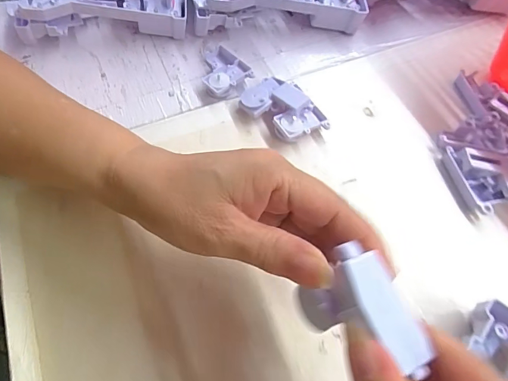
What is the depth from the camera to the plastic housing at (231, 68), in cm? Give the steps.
Opposite edges: (221, 45), (221, 99)
Real span across the line of sight ≈ 4.9 cm
Span in pixels = 99 − 45 = 54 px
Focal length ≈ 380 px
Depth = focal length × real span / span in pixels = 380 × 4.9 / 54 = 34.5 cm
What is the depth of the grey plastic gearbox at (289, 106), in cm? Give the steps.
Opposite edges: (262, 79), (327, 129)
Real span across the line of sight ≈ 6.7 cm
Span in pixels = √((327 − 262)² + (129 − 79)²) = 82 px
Depth = focal length × real span / span in pixels = 380 × 6.7 / 82 = 31.0 cm
